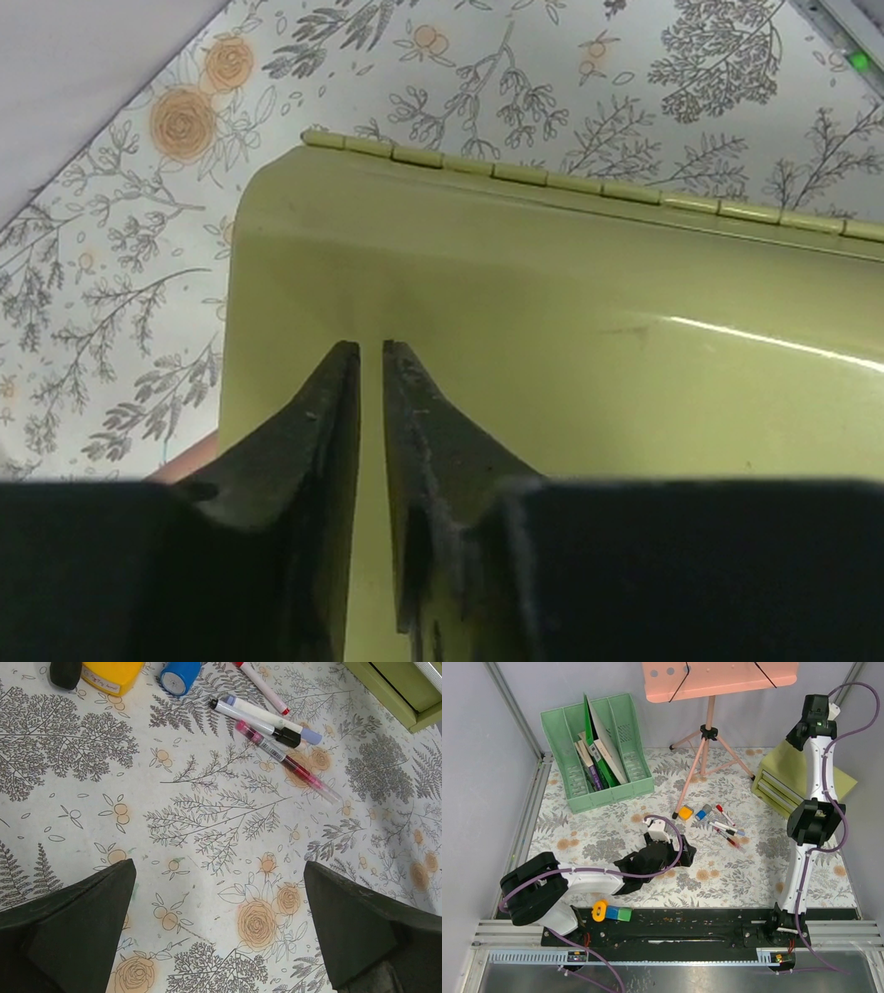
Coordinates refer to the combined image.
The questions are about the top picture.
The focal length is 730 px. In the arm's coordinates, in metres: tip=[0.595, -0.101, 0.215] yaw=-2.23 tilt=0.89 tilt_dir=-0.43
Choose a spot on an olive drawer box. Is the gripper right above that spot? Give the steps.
Olive drawer box: pixel (663, 344)
Spot straight below the gripper: (377, 354)
Offset right in the picture ≈ 0.057 m
Offset up in the picture ≈ 0.003 m
Picture right, in the arm's axes = (cos(yaw), sin(yaw)) = (cos(-2.23), sin(-2.23)) = (-0.612, -0.790)
Picture up, in the arm's axes = (-sin(yaw), cos(yaw)) = (0.790, -0.612)
Move = offset right · picture right + offset up · picture up = 0.057 · (-0.612, -0.790) + 0.003 · (0.790, -0.612) = (-0.033, -0.047) m
Target = tip + move = (0.595, -0.101) + (-0.033, -0.047) = (0.562, -0.148) m
Length of the move = √((-0.033)² + (-0.047)²) = 0.057 m
Lined up (within 0.02 m)? 0.057 ≥ 0.02, so no
